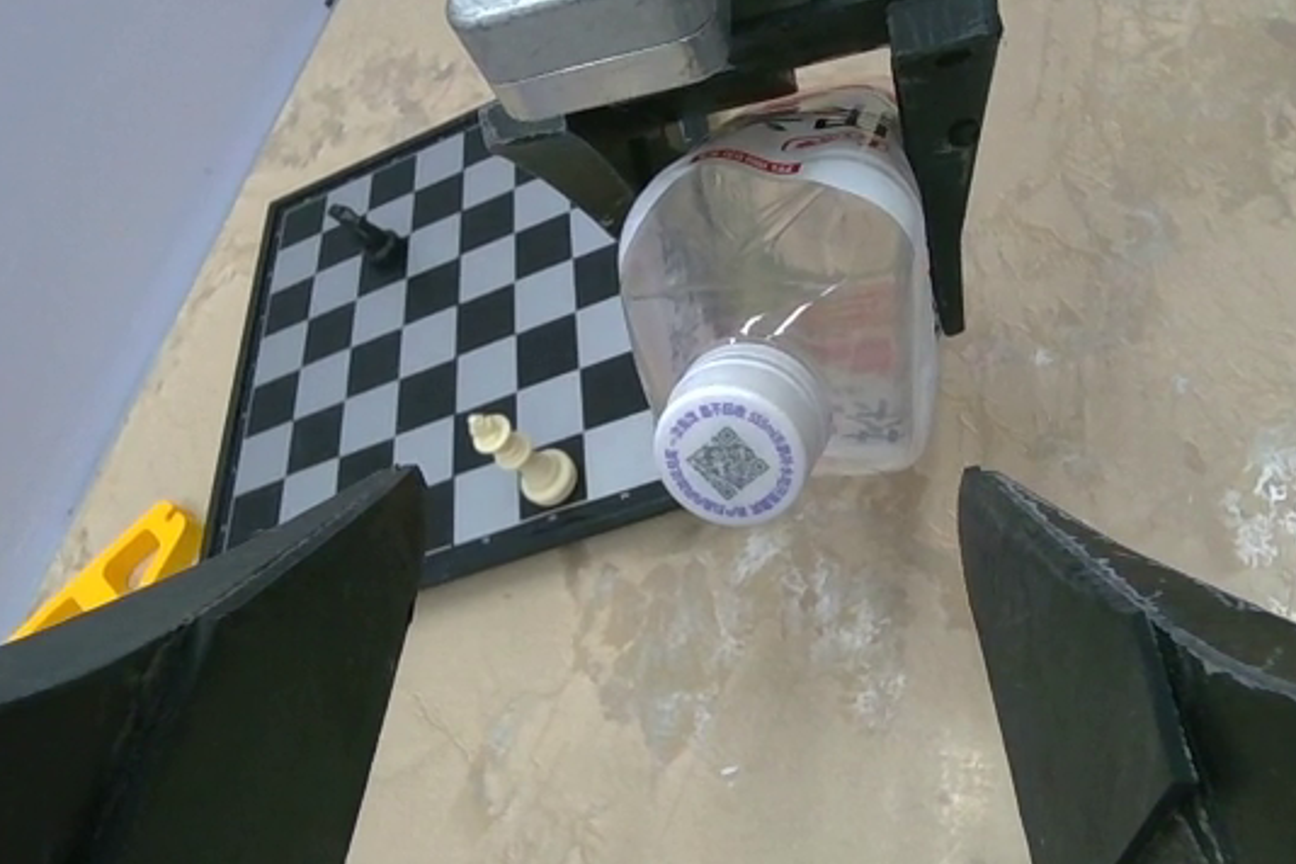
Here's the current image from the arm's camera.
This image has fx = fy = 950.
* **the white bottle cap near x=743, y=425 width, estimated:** 0.029 metres
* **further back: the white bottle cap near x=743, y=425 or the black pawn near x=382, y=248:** The black pawn
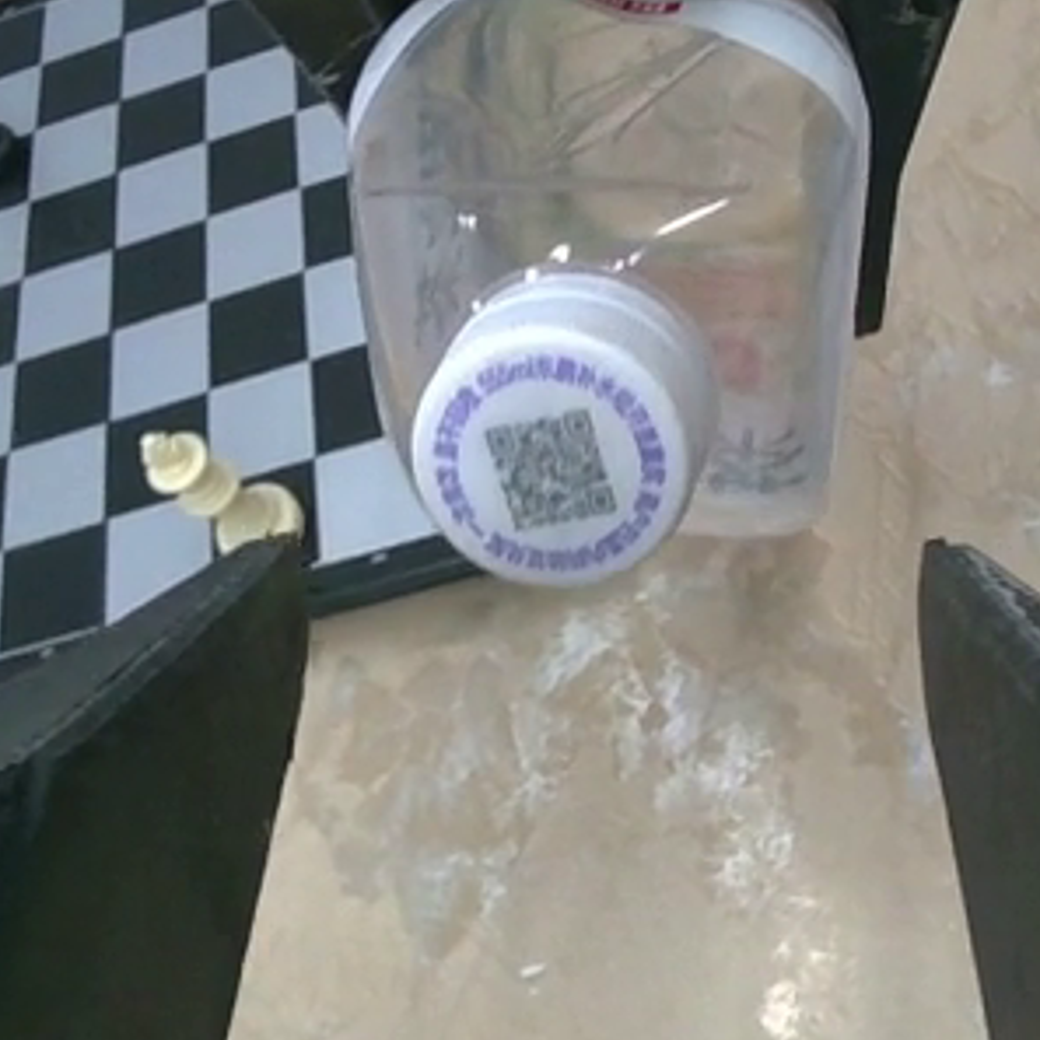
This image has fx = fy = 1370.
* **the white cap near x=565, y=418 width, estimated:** 0.028 metres
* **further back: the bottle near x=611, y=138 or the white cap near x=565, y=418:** The bottle
